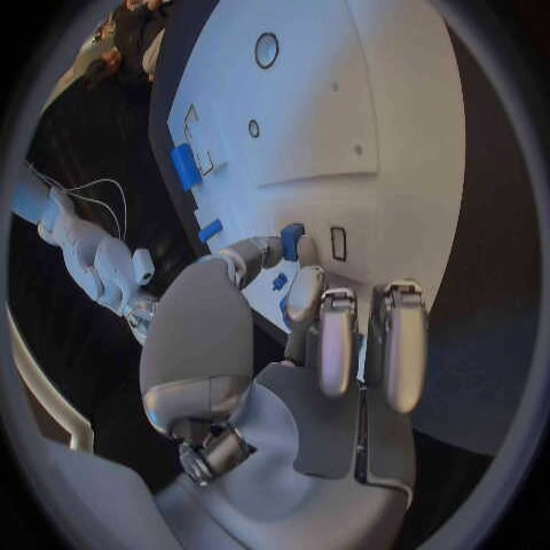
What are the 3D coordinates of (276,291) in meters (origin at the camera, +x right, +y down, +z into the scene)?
(-0.003, 0.021, 0.241)

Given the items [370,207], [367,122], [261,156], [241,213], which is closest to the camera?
[367,122]

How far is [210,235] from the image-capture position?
217 mm

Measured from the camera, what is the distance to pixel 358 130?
0.214 feet

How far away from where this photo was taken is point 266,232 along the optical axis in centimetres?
16.9

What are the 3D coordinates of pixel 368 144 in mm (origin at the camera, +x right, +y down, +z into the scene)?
(49, -57, 66)

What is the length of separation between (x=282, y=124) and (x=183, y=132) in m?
0.199

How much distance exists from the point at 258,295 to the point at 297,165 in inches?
9.00

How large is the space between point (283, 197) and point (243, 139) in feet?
0.193

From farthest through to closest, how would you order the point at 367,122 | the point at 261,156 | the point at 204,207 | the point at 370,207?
the point at 204,207
the point at 261,156
the point at 370,207
the point at 367,122

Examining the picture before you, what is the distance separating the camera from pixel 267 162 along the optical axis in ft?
0.384

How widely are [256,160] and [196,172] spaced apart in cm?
14.3

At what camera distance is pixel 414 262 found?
83mm

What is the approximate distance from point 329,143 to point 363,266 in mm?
74

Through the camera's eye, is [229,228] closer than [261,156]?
No

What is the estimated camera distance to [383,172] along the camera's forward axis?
7.2 cm

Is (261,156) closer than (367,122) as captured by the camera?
No

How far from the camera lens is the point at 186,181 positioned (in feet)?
0.658

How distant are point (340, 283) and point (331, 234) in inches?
1.59

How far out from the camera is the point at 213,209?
233 millimetres

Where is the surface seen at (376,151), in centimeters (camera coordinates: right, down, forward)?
(5.4, -5.5, 6.7)

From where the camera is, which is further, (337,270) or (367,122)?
(337,270)

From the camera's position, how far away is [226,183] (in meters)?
0.178
